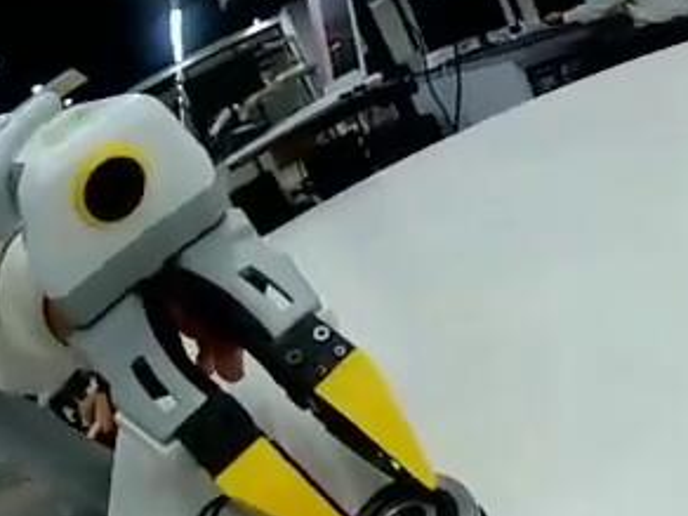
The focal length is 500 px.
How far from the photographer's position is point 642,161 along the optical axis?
327 mm

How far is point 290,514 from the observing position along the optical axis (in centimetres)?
12.5

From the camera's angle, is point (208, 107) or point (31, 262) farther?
point (208, 107)

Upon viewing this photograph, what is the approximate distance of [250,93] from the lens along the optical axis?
3.616 meters

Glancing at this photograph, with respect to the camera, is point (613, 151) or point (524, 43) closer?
point (613, 151)

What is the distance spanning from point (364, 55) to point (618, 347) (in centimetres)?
65.8

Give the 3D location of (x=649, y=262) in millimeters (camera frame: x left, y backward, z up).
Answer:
(-148, -212, 1)

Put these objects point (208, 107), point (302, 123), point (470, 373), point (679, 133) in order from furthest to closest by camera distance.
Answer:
1. point (208, 107)
2. point (302, 123)
3. point (679, 133)
4. point (470, 373)

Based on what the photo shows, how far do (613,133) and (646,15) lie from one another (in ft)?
5.707

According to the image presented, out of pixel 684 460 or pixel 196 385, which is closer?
pixel 684 460

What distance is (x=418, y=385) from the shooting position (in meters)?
0.216

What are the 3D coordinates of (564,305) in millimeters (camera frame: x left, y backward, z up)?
(-102, -216, -21)

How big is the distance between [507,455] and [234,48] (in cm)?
576.0

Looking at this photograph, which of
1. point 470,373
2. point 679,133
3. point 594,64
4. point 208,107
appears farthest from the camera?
point 208,107

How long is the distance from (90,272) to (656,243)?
25.8 centimetres

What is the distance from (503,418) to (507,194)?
0.813 feet

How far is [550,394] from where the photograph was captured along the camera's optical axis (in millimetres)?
170

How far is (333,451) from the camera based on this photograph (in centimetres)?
20.1

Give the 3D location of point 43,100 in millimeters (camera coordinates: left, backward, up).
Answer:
(122, -167, 66)

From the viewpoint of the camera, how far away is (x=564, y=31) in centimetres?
183.0

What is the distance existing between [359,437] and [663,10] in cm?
216.1

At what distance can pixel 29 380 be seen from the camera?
233 mm

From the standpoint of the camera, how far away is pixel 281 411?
0.818ft
